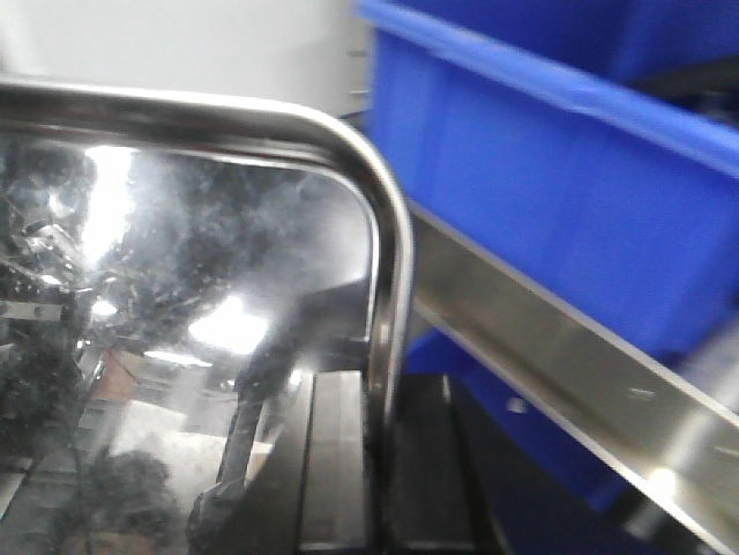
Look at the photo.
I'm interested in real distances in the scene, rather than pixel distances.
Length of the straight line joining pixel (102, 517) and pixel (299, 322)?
about 67 mm
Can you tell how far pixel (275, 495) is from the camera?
about 82 mm
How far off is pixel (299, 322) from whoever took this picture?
about 146 mm
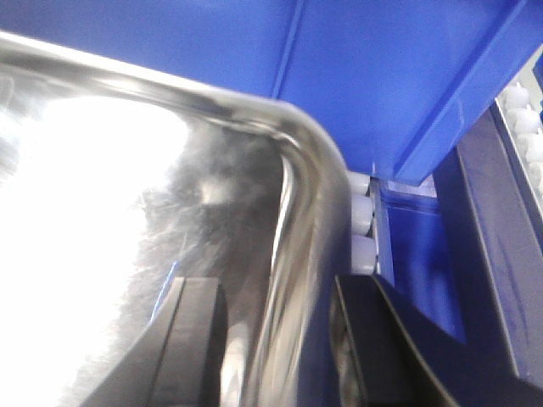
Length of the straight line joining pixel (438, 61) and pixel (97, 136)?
about 203 mm
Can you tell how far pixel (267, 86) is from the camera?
about 268 mm
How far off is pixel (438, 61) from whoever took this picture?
about 237 mm
